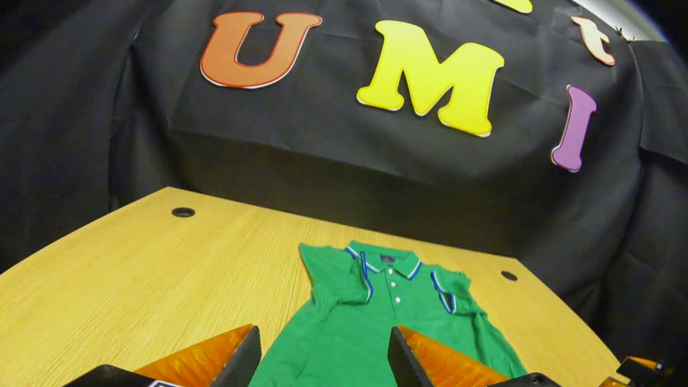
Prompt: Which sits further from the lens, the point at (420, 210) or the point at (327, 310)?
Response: The point at (420, 210)

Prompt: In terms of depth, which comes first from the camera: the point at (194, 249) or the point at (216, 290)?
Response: The point at (216, 290)

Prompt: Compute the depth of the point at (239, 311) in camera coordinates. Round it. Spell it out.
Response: Twenty-seven centimetres

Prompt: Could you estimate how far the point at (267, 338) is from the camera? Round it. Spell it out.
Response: Twenty-four centimetres

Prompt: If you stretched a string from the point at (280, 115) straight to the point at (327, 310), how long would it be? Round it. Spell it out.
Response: Fifty centimetres

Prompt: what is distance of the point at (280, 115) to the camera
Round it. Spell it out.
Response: Fifty-seven centimetres

